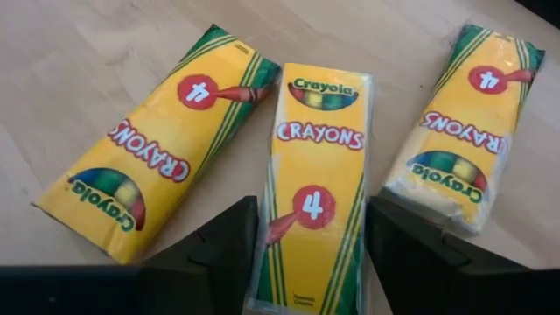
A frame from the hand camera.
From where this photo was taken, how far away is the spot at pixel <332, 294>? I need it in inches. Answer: 3.4
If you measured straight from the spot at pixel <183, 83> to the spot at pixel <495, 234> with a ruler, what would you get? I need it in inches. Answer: 4.8
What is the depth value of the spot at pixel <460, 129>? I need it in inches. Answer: 3.8
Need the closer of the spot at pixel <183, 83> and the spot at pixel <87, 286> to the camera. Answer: spot at pixel <87, 286>
